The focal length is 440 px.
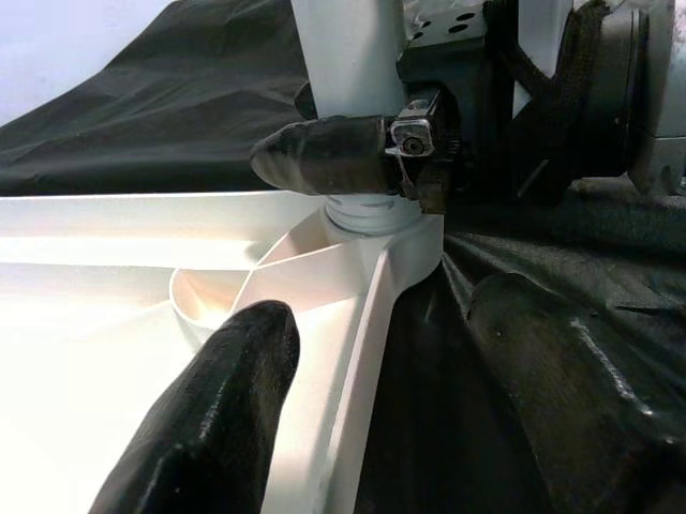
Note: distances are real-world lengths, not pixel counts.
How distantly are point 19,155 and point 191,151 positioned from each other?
19.7cm

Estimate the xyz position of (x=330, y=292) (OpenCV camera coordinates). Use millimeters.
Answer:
(-7, 14, 186)

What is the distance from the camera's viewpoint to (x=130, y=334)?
0.202 m

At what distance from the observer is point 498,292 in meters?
0.093

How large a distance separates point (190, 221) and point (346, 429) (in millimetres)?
160

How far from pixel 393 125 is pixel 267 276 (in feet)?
0.281

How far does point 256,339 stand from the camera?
3.05 inches

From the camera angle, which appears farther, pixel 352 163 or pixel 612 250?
pixel 612 250

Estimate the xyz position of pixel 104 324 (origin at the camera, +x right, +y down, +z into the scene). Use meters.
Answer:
(-0.118, 0.032, 0.211)

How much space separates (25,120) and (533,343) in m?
0.573

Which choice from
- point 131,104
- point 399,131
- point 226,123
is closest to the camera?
point 399,131

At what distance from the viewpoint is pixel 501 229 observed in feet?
0.706

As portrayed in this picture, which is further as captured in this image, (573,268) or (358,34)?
(573,268)

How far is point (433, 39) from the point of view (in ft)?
0.425

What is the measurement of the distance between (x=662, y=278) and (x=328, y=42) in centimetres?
16.4

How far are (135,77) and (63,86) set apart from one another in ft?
0.488

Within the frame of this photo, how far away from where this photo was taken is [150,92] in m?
0.431

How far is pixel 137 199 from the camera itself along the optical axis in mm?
238

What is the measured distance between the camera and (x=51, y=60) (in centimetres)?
52.7

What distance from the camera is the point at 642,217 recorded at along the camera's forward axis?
20.1 centimetres

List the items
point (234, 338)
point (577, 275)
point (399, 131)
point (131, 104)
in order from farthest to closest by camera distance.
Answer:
point (131, 104) → point (577, 275) → point (399, 131) → point (234, 338)

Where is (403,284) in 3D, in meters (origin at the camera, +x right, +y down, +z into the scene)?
(0.026, 0.011, 0.194)

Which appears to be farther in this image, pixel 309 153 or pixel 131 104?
pixel 131 104
